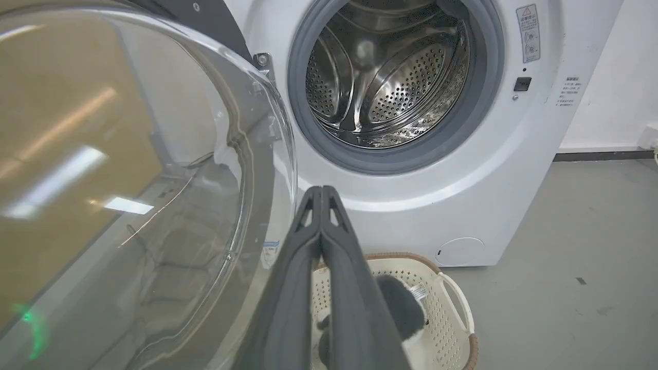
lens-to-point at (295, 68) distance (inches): 15.5
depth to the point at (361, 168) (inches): 19.6
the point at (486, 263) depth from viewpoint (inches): 24.7
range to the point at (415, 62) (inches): 28.1
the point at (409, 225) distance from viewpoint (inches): 21.8
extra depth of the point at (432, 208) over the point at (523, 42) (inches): 6.6
